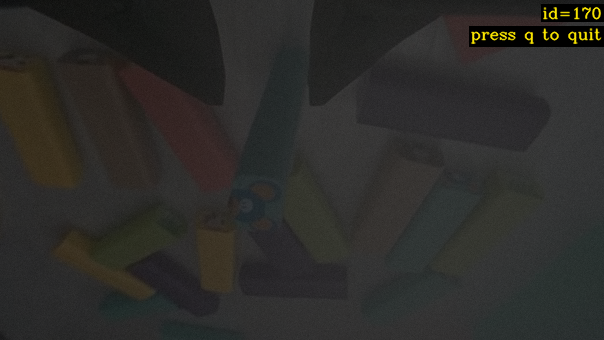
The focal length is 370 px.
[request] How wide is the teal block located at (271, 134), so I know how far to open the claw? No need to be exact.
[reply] That'd be about 15mm.
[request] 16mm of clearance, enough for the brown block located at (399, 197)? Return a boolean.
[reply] False
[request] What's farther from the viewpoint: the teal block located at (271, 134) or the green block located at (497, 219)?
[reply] The green block.
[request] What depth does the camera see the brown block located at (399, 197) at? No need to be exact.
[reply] About 188mm.
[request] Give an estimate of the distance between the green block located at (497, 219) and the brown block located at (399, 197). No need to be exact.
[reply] That's roughly 54mm.
